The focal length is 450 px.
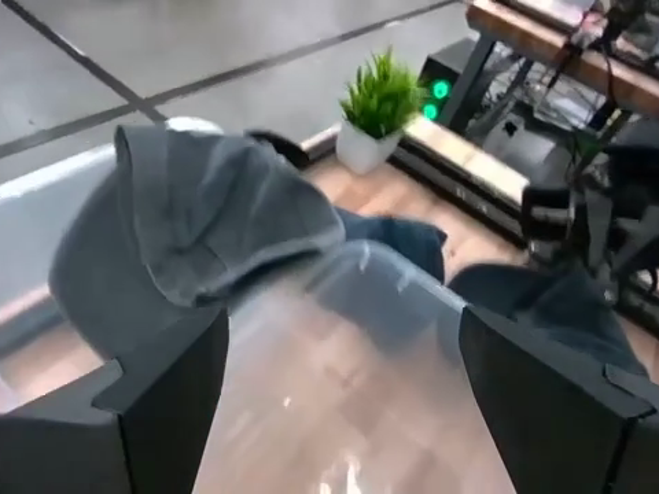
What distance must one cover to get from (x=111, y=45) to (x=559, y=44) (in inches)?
83.89

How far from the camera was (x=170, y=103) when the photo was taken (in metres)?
2.11

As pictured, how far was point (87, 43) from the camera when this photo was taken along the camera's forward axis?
2271 millimetres

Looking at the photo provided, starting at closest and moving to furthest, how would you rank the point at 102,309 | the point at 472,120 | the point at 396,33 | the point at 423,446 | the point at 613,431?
the point at 613,431
the point at 102,309
the point at 423,446
the point at 472,120
the point at 396,33

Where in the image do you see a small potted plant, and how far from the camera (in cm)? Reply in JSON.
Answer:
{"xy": [380, 95], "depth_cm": 58.5}

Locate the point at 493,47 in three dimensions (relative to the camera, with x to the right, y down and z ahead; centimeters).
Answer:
(56.9, -69.4, 156.6)

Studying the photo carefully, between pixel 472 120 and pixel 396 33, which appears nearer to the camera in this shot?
pixel 472 120

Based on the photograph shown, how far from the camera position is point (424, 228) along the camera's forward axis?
52.8cm

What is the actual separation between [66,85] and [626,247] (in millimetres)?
2300

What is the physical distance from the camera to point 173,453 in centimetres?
7.3

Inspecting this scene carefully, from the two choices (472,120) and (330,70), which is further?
(330,70)

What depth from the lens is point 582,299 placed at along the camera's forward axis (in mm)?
517

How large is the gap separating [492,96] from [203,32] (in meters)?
1.74

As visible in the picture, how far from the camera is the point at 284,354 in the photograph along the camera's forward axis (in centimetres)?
43.2

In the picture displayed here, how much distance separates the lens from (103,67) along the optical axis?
2158 millimetres

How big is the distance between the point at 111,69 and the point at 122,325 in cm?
225.7

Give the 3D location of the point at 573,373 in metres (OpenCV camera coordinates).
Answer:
(0.040, 0.021, 0.073)

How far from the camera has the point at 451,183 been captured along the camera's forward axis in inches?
26.54

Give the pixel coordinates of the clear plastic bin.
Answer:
[391, 358]

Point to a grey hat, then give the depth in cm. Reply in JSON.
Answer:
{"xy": [199, 218], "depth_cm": 37.9}
